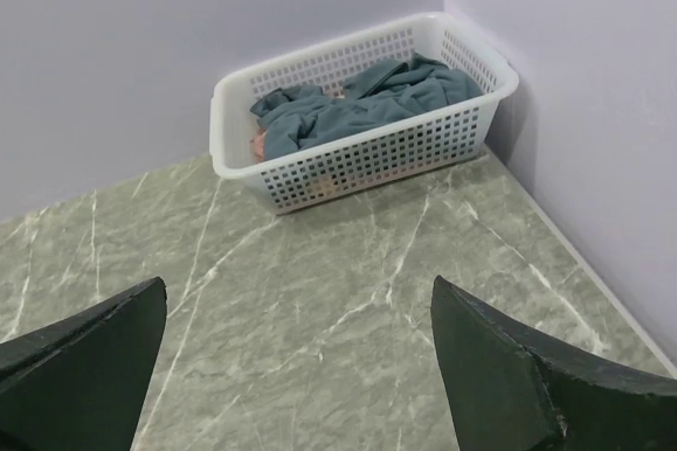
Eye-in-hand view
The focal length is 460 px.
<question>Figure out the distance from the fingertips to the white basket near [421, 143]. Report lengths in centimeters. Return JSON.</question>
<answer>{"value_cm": 40.5}</answer>
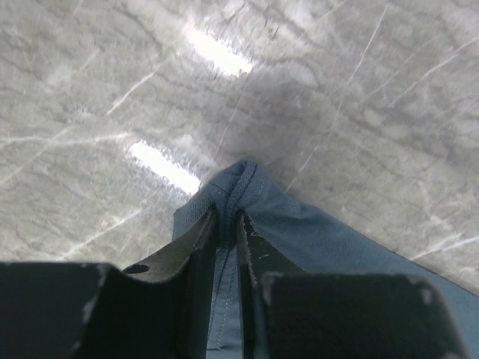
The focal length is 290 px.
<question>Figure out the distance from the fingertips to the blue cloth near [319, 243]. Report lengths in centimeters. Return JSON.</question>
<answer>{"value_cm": 5.2}</answer>
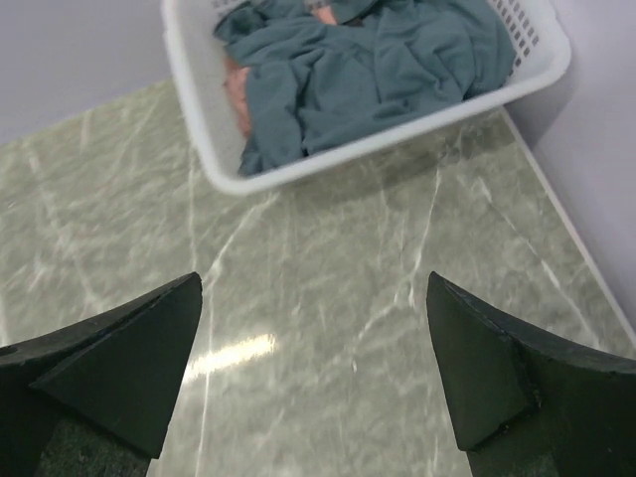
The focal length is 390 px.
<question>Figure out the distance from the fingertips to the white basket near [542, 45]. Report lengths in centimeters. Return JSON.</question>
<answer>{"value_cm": 35.3}</answer>
